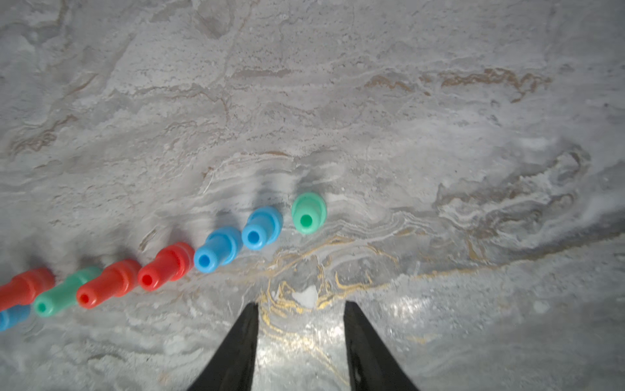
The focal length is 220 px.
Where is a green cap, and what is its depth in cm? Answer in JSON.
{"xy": [55, 299], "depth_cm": 16.5}
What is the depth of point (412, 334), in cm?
17.7
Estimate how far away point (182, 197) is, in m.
0.18
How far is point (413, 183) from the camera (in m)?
0.17
